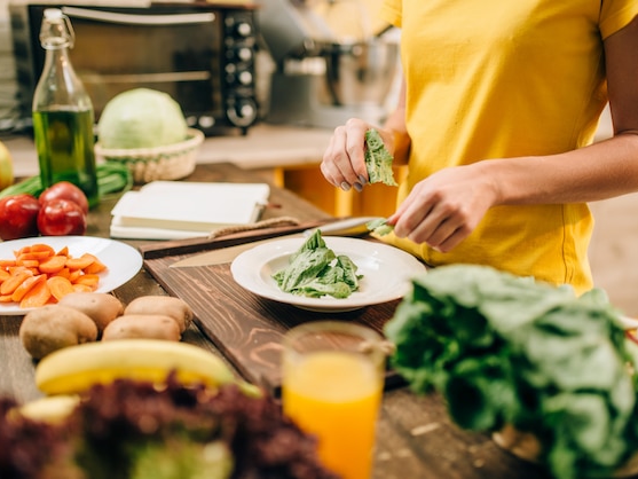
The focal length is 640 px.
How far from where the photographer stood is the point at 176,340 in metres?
0.89

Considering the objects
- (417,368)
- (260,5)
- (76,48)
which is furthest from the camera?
(260,5)

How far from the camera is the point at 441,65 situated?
1.25m

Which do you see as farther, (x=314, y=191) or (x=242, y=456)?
(x=314, y=191)

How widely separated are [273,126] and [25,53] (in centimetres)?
107

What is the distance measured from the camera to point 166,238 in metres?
1.44

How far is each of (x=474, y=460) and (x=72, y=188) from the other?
1.15 metres

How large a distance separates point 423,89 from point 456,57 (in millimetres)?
123

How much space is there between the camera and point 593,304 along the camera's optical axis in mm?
634

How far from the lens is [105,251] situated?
1.26 metres

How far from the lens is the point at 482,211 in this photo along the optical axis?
941 millimetres

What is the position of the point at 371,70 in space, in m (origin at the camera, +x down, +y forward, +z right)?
(-0.69, 2.62, 0.22)

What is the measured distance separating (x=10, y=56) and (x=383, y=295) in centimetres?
221

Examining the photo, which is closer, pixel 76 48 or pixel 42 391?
pixel 42 391

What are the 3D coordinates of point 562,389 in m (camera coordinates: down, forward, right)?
(0.13, 0.55, 0.21)

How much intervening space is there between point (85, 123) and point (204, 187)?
1.10 feet

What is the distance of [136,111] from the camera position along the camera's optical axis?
190 centimetres

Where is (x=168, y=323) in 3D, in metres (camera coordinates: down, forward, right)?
(0.11, 0.86, -0.20)

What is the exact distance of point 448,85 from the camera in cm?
126

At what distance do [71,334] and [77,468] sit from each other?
38 cm

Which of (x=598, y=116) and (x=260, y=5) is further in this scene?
(x=260, y=5)

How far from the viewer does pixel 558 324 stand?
22.6 inches

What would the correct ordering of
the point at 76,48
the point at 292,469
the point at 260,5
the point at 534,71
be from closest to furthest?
the point at 292,469 → the point at 534,71 → the point at 76,48 → the point at 260,5
